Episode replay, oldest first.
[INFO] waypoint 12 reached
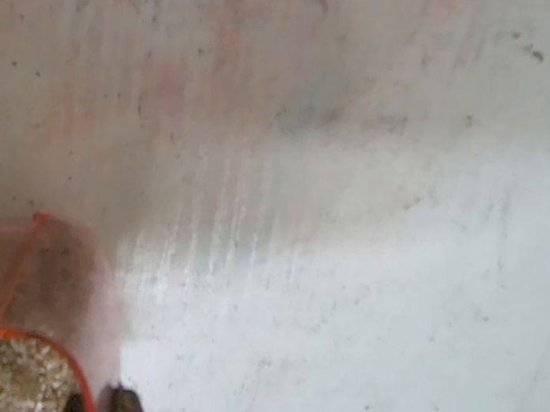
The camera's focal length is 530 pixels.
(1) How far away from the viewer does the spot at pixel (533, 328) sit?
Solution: ~6.9in
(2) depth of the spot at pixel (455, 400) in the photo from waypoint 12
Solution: ~7.1in
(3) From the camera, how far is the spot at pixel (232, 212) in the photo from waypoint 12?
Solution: ~4.9in
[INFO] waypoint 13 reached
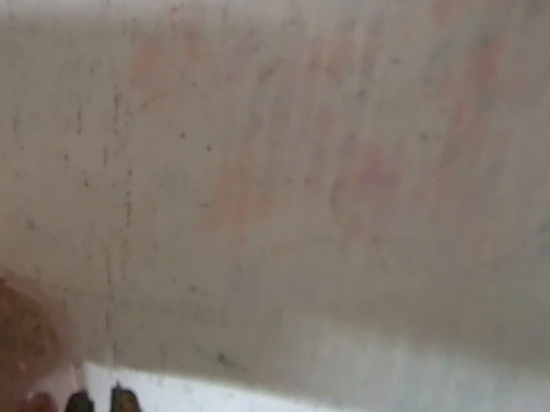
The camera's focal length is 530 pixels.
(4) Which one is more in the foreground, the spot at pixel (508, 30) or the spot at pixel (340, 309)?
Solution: the spot at pixel (508, 30)
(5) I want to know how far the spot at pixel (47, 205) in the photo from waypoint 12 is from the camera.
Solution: ~4.1in
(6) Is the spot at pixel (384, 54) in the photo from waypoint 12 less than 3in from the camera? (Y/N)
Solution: N
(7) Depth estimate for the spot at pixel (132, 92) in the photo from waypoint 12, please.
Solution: ~4.0in
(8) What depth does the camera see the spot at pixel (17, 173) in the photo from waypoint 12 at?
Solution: ~3.9in
